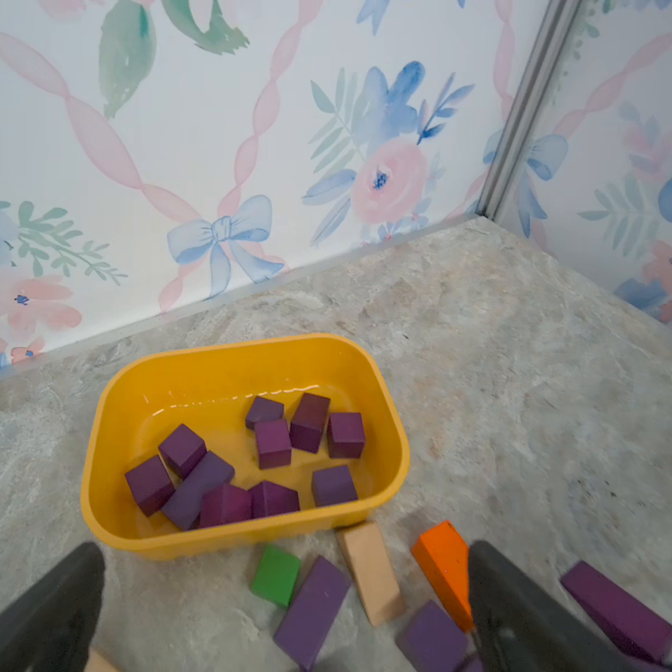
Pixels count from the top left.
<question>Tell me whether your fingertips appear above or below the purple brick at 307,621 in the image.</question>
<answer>Above.</answer>
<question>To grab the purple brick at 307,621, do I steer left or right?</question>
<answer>right</answer>
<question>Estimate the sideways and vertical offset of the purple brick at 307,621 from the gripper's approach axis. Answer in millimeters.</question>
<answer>right 14; down 188</answer>
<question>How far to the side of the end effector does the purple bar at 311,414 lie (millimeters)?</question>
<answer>right 23</answer>
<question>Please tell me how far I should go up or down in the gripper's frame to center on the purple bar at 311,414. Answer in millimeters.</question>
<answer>down 131</answer>
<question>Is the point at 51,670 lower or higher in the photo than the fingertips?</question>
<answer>Lower.</answer>
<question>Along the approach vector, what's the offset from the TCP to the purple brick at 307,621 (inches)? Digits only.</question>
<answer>3.4</answer>
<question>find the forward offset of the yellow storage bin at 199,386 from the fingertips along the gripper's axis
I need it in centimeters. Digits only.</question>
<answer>25.4</answer>
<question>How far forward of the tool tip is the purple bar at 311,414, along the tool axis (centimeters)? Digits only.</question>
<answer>22.7</answer>
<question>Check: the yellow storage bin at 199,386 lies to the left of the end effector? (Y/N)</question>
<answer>Y.</answer>
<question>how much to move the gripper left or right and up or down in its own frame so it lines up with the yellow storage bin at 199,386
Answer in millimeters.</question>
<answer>left 87; down 119</answer>
